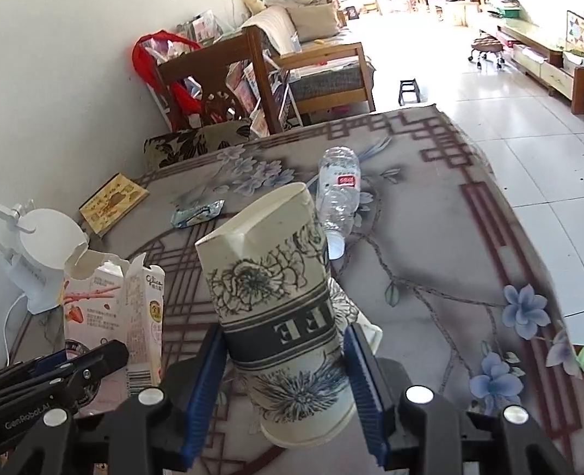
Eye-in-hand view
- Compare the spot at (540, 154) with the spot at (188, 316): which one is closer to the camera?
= spot at (188, 316)
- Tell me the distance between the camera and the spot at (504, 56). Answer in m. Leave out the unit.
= 2.399
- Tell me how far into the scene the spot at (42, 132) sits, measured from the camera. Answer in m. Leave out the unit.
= 0.656
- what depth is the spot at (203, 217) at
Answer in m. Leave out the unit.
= 0.543
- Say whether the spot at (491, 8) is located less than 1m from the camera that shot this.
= No
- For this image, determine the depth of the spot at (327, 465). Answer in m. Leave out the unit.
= 0.242
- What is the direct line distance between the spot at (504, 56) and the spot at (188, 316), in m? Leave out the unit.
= 3.486
